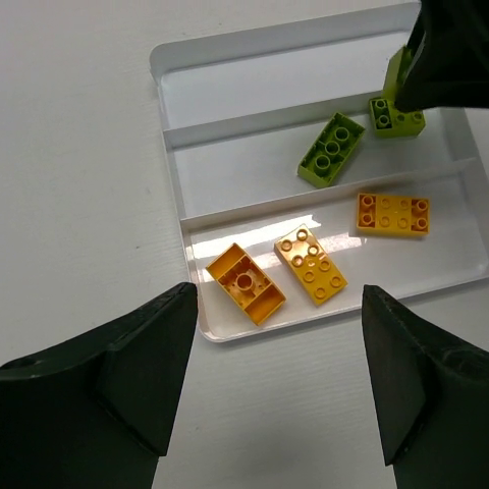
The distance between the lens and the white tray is 15in.
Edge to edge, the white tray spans 11in.
